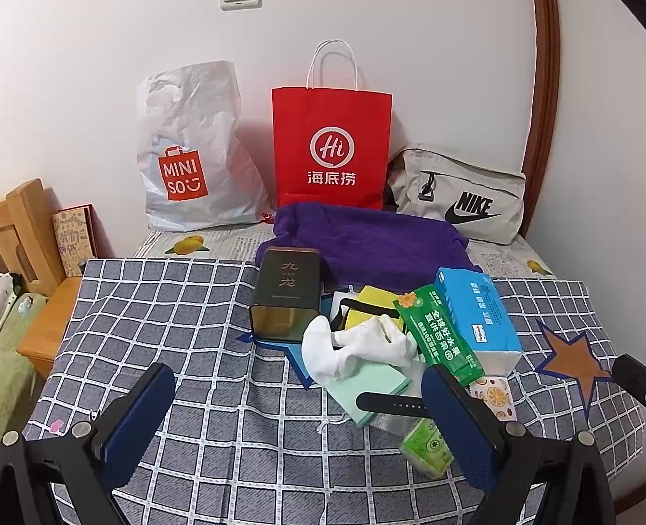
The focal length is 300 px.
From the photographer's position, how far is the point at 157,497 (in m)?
0.175

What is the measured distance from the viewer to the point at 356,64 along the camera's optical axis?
0.560 metres

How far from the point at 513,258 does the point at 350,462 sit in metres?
0.553

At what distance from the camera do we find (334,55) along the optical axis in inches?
21.44

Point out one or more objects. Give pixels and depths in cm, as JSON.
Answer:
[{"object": "mint cloth", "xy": [372, 385], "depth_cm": 27.7}, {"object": "white sock", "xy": [352, 342], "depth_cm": 27.3}]

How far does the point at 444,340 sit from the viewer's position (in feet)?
0.980

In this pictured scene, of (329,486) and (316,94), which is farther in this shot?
(316,94)

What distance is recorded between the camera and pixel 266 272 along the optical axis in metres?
0.364

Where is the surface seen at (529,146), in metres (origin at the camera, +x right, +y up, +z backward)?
(0.614, 0.351, -0.670)

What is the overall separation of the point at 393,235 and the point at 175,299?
1.373ft

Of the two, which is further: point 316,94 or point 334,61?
point 334,61

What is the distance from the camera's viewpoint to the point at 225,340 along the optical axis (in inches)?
13.19

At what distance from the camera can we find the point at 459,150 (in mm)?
690

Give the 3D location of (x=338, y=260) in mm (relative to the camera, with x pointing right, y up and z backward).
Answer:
(23, 3, -434)

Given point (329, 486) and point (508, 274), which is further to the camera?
point (508, 274)

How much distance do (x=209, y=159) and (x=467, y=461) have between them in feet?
1.694

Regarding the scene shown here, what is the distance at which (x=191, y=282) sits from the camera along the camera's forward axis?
1.368 feet

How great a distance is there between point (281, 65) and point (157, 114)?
11.95 inches
